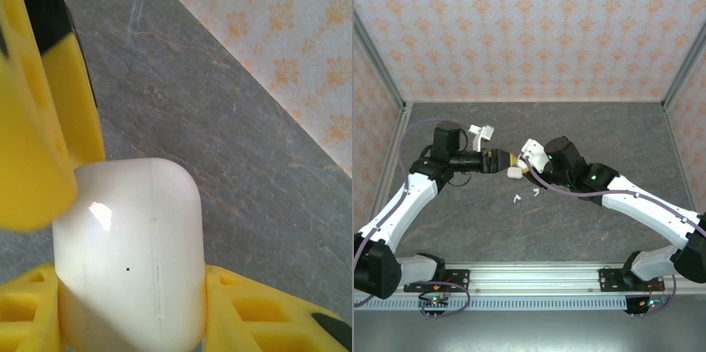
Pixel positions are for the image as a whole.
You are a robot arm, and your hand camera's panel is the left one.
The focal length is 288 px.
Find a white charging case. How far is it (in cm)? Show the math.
Position in the image: (128, 253)
Endpoints: (54, 261), (203, 253)
Span in the image = √((203 - 54)² + (261 - 253)²) = 149 px
Actual span ≈ 4.2 cm
Distance from the camera = focal length · actual span / span in the image = 288 · 4.2 / 149 = 8.1 cm
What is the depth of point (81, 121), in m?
0.130
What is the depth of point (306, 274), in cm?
38.0
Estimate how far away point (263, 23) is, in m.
0.532
